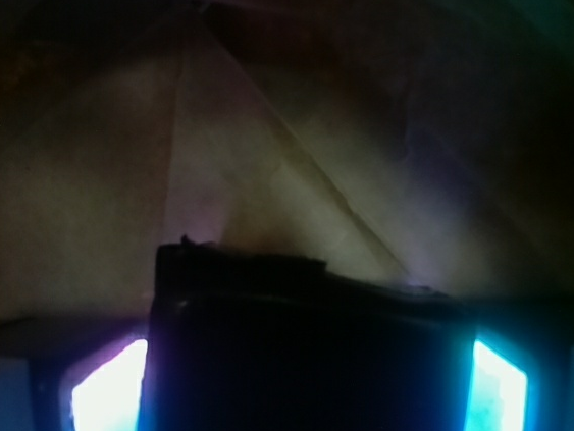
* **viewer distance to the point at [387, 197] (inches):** 3.4
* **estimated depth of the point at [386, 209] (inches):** 3.4
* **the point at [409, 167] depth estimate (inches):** 3.4
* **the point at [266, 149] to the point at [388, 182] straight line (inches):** 1.3
